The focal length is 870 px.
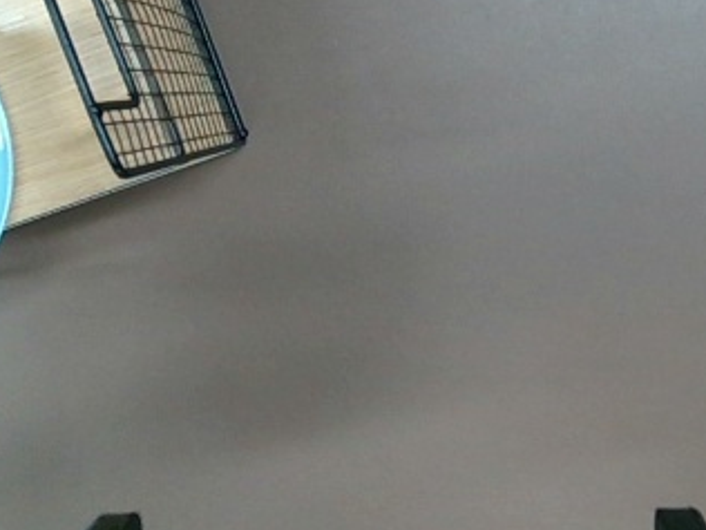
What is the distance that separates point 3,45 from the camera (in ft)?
1.467

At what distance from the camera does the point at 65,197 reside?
0.460m

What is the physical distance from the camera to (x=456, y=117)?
587 mm

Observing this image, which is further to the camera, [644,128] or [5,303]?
[5,303]

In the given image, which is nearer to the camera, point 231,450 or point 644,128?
point 644,128

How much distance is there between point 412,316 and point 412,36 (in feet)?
0.641

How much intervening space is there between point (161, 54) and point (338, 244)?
0.186 meters

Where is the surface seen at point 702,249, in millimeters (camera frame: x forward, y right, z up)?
(588, 247, 11)

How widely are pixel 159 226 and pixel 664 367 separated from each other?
37.3cm

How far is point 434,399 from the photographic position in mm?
632

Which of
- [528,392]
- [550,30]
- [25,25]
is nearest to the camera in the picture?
[25,25]

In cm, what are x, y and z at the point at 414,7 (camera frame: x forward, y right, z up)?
(57.5, 4.1, 17.4)

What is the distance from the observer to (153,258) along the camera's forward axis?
631 millimetres

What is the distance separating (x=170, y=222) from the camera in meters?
0.624

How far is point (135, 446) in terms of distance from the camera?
662 mm

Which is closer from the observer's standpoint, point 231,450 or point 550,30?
point 550,30

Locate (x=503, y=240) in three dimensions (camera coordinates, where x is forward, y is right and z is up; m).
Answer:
(0.602, 0.106, 0.017)

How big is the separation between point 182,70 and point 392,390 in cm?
26.7

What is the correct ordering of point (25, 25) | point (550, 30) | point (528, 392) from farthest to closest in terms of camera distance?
point (528, 392) → point (550, 30) → point (25, 25)

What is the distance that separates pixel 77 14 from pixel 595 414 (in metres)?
0.431

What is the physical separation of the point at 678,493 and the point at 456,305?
219 millimetres

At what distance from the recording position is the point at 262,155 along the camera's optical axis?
607 mm

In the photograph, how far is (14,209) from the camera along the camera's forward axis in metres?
0.463
